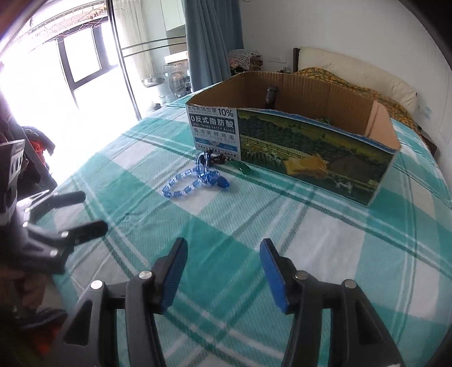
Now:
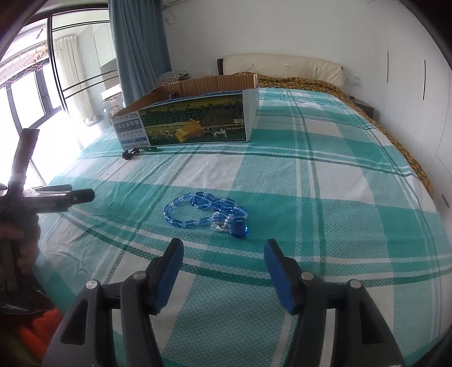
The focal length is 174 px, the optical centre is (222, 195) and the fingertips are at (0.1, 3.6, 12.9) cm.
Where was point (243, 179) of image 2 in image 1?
[362, 278]
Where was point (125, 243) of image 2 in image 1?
[208, 340]
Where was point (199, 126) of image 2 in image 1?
[325, 167]
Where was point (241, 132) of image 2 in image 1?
[368, 196]
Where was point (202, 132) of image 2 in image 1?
[324, 176]
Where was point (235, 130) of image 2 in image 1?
[363, 191]
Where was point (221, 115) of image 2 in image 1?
[358, 168]
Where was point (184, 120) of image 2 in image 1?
[307, 151]
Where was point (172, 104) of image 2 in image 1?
[299, 123]
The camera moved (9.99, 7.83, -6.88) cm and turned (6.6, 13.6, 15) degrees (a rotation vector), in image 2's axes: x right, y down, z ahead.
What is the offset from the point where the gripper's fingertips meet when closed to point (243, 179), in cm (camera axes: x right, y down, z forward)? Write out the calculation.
In image 1: (362, 278)
Lens distortion: too large to triangulate
Depth by eye ≈ 20.3 cm
Right of the camera = (x - centre x) × depth / focal length = (243 - 222) × 20.3 / 174 = 2.5 cm
Down from the camera = (y - centre y) × depth / focal length = (179 - 195) × 20.3 / 174 = -1.9 cm
From the fingertips = (right, down, depth) - fingertips = (2.5, -1.9, 20.3) - (0.1, 3.6, 12.9) = (2.4, -5.5, 7.4) cm
Between the fingers? no
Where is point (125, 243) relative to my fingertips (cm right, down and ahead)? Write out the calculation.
In image 1: (208, 340)
Lens distortion: too large to triangulate
Depth by eye ≈ 15.5 cm
Right of the camera ≈ -10.2 cm
Down from the camera ≈ 5.0 cm
From the fingertips = (right, down, depth) - fingertips = (-10.2, 5.0, 15.5) - (0.1, 3.6, 12.9) = (-10.3, 1.4, 2.6) cm
Between the fingers? no
